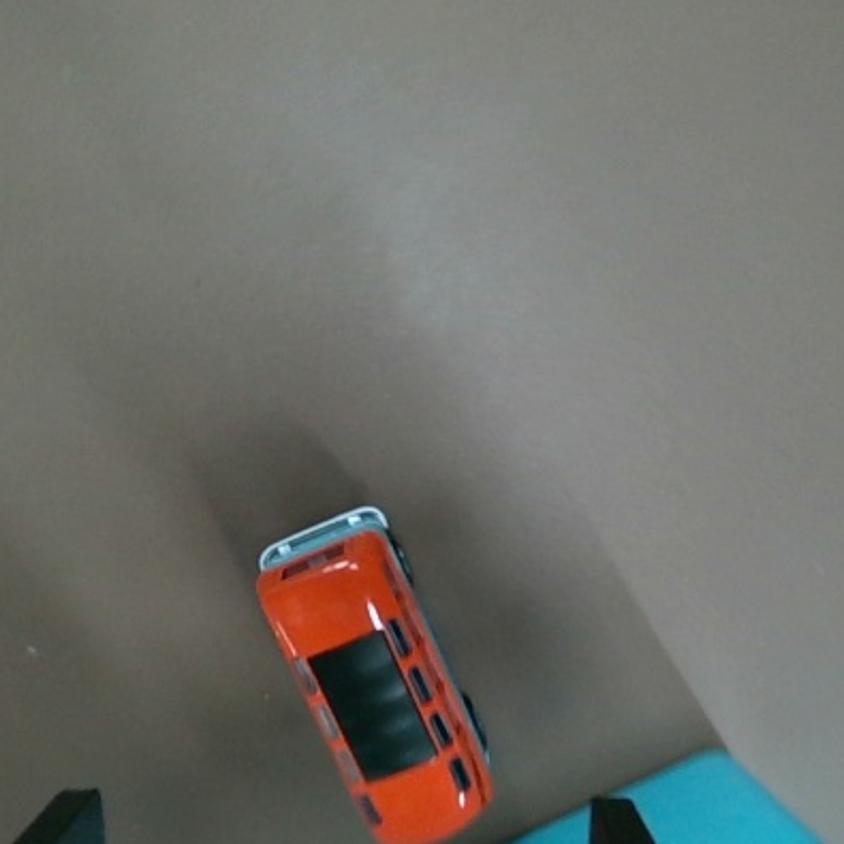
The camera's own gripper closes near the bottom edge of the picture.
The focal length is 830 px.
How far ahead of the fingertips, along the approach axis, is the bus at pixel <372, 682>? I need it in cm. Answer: Still 11.1 cm.
